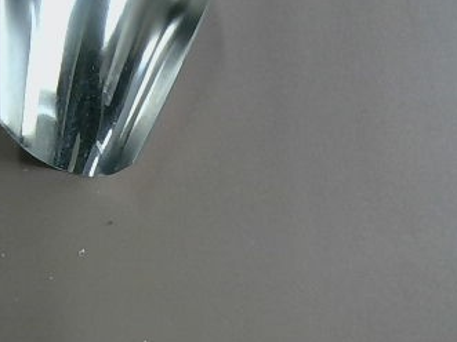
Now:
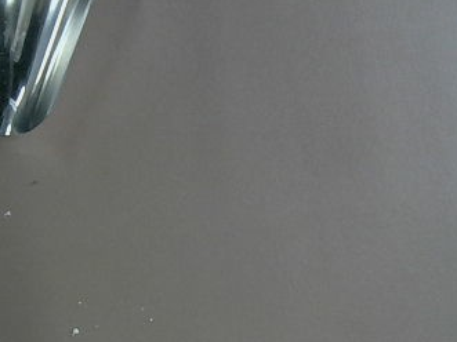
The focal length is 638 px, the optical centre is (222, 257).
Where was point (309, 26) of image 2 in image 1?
[384, 88]
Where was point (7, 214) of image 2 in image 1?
[82, 252]
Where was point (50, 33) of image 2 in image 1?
[141, 81]
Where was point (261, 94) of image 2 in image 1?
[333, 150]
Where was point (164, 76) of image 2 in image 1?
[242, 127]
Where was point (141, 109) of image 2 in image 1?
[217, 158]
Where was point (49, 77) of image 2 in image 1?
[137, 124]
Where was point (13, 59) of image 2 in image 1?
[104, 103]
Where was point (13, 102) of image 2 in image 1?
[99, 145]
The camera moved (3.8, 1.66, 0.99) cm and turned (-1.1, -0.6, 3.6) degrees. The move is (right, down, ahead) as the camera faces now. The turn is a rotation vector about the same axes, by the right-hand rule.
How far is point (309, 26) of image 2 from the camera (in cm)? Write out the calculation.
Same point in image 1: (384, 88)
Lens distortion: small
Corrected for the turn = (384, 88) rotated by (1.1, 0.6, -3.6) degrees = (381, 64)
Parallax in x = 381 − 309 = 72 px
Pixels from centre = 381 − 222 = 159 px
Depth = (focal length × move right − pixels from centre × move ahead) / parallax = (638 × 3.8 − 159 × 0.99) / 72 = (2424.4 − 157.41) / 72 = 2266.99 / 72 = 31.5 cm
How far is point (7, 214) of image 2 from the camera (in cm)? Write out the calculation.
Same point in image 1: (82, 252)
Lens distortion: small
Corrected for the turn = (82, 252) rotated by (1.1, 0.6, -3.6) degrees = (89, 248)
Parallax in x = 89 − 7 = 82 px
Pixels from centre = 89 − 222 = -133 px
Depth = (focal length × move right − pixels from centre × move ahead) / parallax = (638 × 3.8 − (-133) × 0.99) / 82 = (2424.4 − (-131.67)) / 82 = 2556.07 / 82 = 31.2 cm
